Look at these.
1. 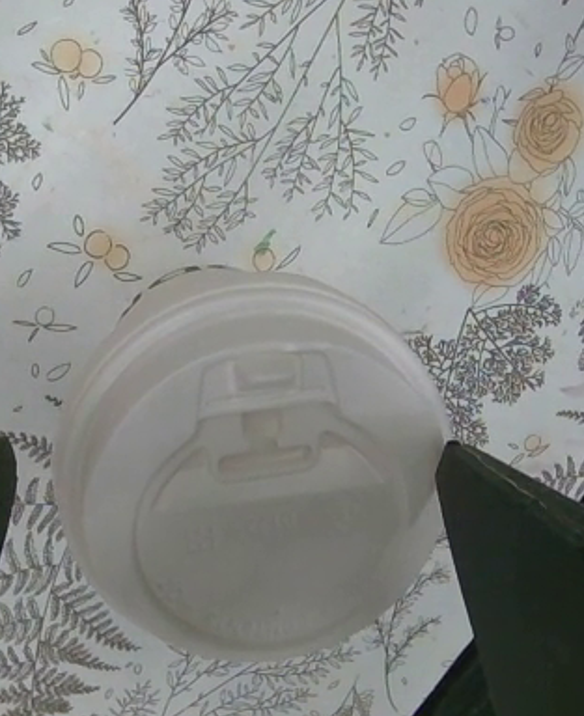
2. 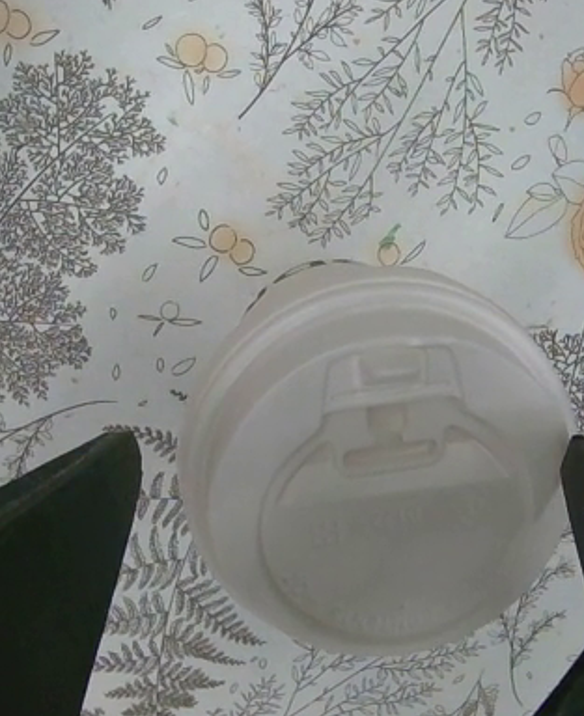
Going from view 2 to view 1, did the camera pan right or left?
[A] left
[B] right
[B] right
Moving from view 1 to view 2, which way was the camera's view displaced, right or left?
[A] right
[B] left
[B] left
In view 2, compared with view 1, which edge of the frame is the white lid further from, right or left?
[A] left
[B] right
[A] left
